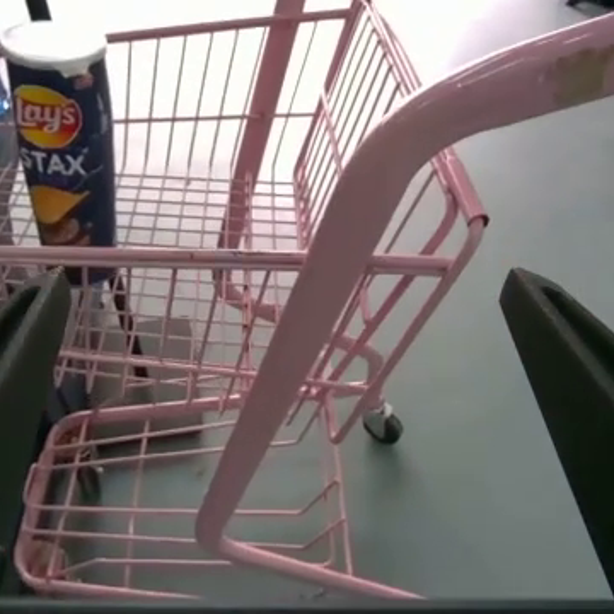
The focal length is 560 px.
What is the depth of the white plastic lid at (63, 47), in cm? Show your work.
Actual span ≈ 6.4 cm
Endpoints: (5, 55), (107, 42)
Span in the image = √((107 - 5)² + (55 - 42)²) = 103 px
Depth = focal length · actual span / span in the image = 560 · 6.4 / 103 = 34.8 cm
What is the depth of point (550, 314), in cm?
10.2
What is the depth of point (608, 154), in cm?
171.3
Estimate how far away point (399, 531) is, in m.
0.928
